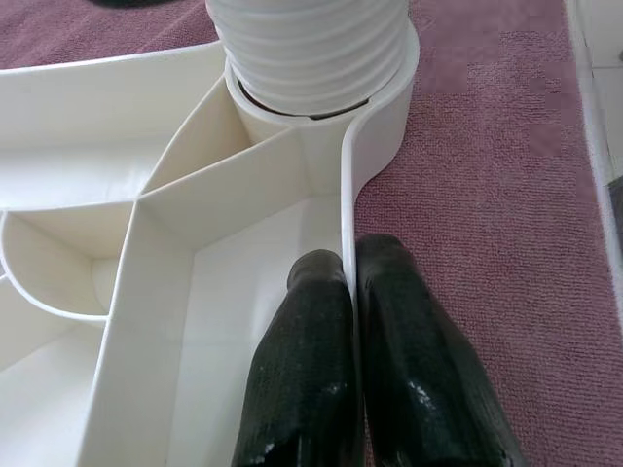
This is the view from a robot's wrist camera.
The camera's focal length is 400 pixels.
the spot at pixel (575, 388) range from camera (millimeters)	94
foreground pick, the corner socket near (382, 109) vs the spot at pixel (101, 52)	corner socket near (382, 109)
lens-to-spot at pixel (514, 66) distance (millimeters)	140
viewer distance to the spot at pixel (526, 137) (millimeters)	127
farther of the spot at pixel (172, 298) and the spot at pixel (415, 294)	spot at pixel (172, 298)
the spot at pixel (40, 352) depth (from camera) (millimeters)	143
